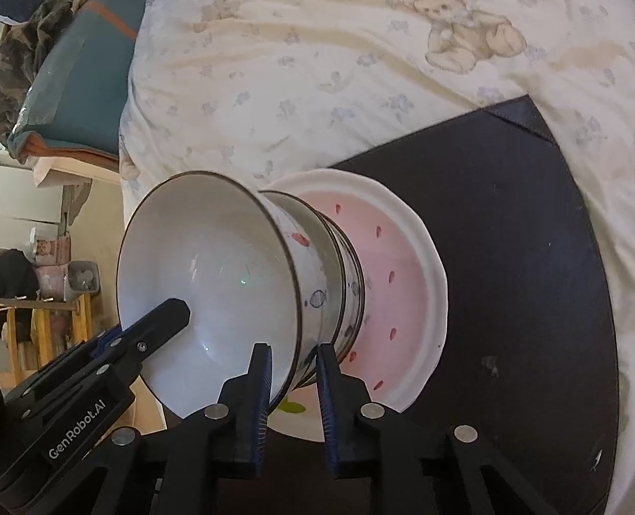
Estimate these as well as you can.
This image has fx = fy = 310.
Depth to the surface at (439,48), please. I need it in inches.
9.0 inches from the camera.
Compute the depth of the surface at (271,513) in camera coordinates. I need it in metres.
0.244 metres or so.
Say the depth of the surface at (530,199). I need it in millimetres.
The surface at (530,199) sits about 187 millimetres away.
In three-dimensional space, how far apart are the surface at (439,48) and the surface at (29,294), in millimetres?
That's roughly 2284 millimetres.
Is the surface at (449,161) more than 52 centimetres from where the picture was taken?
No.
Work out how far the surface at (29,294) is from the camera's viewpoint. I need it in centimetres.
About 132.2 centimetres.
